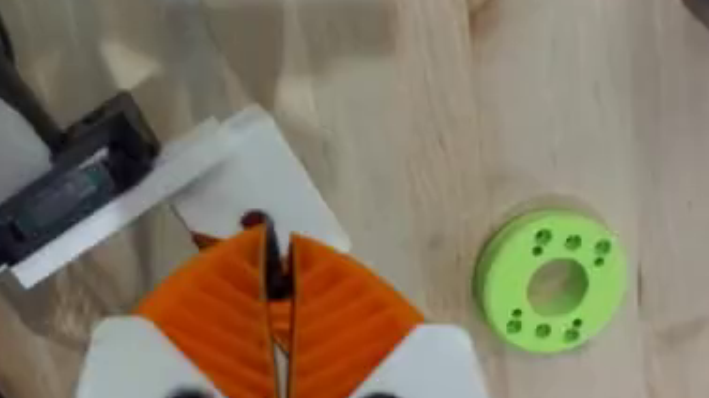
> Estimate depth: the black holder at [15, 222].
About 6.9 inches.
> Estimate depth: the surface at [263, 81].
About 14.7 inches.
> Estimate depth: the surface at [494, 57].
About 15.7 inches.
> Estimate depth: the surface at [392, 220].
About 16.1 inches.
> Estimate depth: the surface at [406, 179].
About 15.9 inches.
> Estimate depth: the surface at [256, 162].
About 8.0 inches.
